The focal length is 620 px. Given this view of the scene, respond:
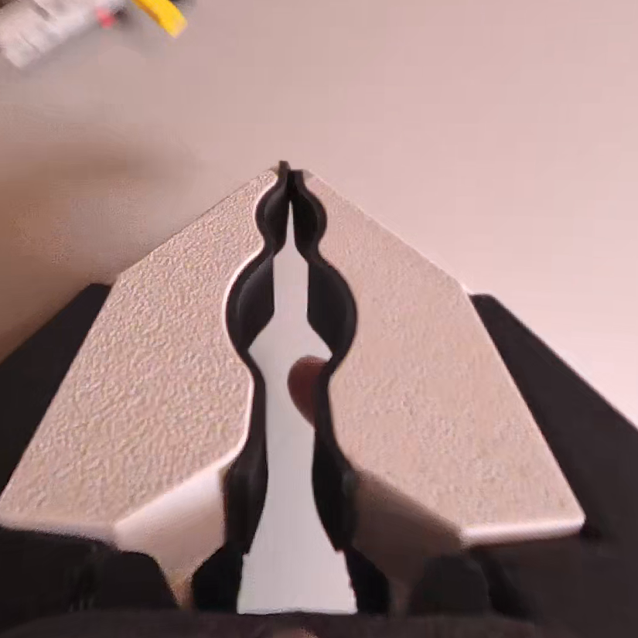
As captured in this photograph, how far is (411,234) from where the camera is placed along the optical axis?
0.190 metres

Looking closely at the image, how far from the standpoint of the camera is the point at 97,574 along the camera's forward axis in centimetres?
6.3

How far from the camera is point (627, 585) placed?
0.064 metres

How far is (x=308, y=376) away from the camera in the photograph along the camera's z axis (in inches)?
6.89

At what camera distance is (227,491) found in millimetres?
73

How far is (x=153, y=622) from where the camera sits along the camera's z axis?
5.6 cm

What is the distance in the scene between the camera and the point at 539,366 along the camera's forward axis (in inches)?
3.36

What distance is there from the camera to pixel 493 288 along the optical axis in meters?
0.193

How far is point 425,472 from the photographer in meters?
0.072
